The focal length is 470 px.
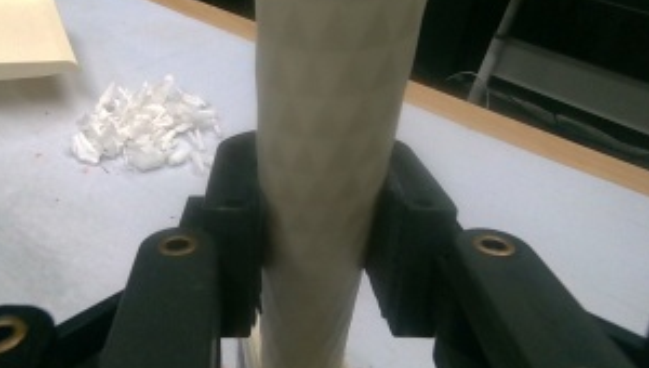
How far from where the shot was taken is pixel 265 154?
81 mm

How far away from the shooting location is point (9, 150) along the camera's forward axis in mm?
348

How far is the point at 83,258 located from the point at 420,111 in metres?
0.362

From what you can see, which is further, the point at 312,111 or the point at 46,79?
the point at 46,79

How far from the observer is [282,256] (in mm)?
91

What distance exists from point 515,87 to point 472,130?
4.381 ft

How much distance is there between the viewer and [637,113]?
1.570 metres

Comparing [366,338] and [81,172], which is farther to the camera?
[81,172]

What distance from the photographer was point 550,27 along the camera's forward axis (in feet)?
5.096

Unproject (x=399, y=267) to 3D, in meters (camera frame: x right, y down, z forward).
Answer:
(0.012, 0.014, 0.082)

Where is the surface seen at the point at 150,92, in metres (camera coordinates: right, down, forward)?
(-0.163, -0.086, 0.420)

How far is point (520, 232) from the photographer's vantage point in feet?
1.264

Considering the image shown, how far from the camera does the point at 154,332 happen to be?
5.4cm

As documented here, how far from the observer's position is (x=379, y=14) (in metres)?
0.063

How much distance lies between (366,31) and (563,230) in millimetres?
383

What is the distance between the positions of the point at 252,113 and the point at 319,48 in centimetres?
39.8

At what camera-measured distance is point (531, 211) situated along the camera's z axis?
409 mm

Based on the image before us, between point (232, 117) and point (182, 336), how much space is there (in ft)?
1.315

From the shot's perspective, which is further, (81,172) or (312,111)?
(81,172)

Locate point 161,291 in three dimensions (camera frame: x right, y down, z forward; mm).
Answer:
(-21, 14, 60)

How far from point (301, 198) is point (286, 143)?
0.011 metres

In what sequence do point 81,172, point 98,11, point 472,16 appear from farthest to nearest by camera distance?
1. point 472,16
2. point 98,11
3. point 81,172

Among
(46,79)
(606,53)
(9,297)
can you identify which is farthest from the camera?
(606,53)
